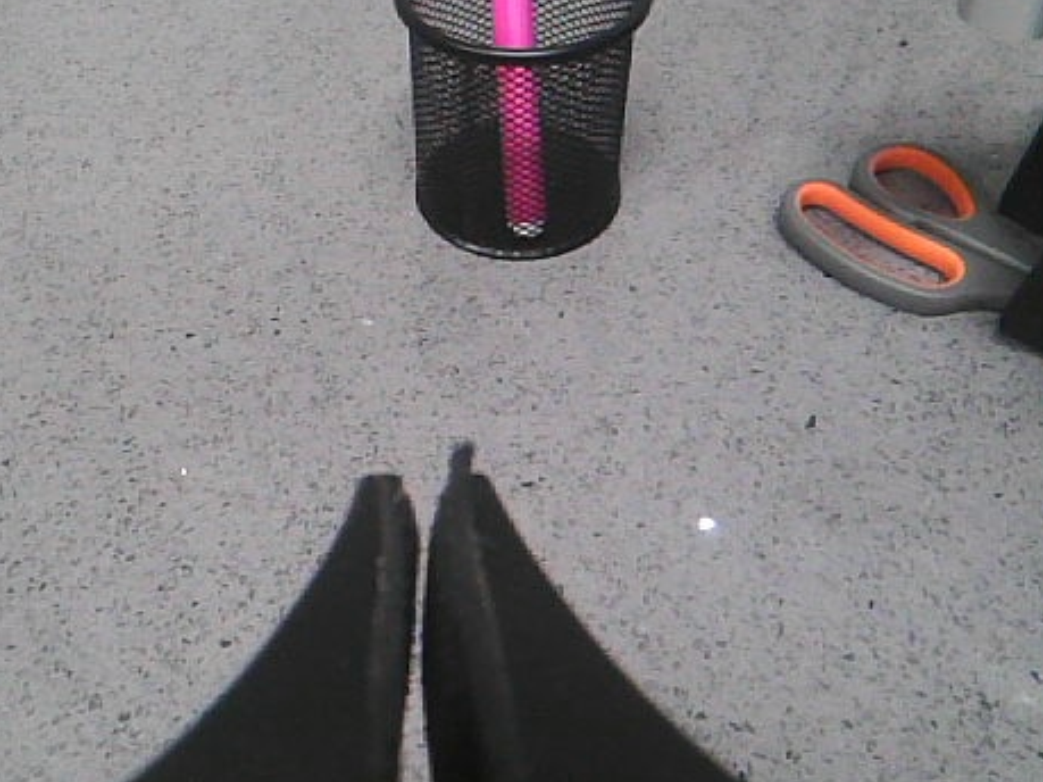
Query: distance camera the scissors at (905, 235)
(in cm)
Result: Roughly 40.7 cm.
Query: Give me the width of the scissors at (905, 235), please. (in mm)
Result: Roughly 70 mm.
